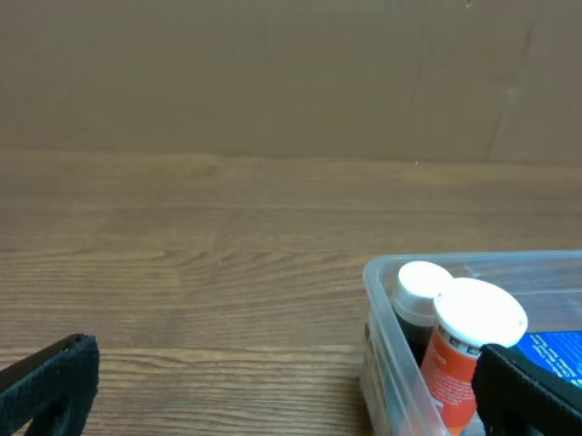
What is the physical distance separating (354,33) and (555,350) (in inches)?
17.39

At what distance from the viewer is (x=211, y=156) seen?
60.7 cm

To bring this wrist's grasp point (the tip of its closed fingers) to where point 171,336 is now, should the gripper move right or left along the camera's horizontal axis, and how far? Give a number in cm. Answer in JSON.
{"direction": "left", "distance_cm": 9.1}

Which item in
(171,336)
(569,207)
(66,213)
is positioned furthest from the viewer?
(569,207)

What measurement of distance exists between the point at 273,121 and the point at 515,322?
0.50 metres

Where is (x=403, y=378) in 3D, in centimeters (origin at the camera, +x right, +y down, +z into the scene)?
(5.0, 7.2, 17.6)

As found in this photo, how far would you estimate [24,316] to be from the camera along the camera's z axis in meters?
0.31

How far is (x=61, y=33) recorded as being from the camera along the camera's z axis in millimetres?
513

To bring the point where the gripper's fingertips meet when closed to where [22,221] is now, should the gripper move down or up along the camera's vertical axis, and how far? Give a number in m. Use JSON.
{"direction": "up", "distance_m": 0.031}

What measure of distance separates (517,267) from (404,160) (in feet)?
1.30

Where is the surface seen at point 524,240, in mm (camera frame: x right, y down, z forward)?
(271, 26, 458)

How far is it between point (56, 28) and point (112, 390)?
0.48 metres

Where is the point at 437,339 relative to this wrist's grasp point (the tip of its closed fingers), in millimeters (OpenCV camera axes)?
(62, 16, 67)

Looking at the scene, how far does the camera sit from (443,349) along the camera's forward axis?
159 mm

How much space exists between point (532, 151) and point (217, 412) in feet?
2.10

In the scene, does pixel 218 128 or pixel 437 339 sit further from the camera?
pixel 218 128

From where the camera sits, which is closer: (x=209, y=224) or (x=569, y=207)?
(x=209, y=224)

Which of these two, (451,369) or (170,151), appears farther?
(170,151)

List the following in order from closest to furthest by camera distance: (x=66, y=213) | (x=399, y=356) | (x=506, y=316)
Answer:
(x=506, y=316) → (x=399, y=356) → (x=66, y=213)

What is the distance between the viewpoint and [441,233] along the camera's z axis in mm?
462

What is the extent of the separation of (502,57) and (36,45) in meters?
0.65

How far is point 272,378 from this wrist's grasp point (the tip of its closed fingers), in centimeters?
20.3

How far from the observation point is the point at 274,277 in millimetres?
375

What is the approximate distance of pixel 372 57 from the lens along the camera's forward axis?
554 millimetres

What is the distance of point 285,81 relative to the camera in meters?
0.57

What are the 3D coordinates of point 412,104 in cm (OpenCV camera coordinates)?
(18.3, -17.1, 59.5)

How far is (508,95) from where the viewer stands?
59.5 centimetres
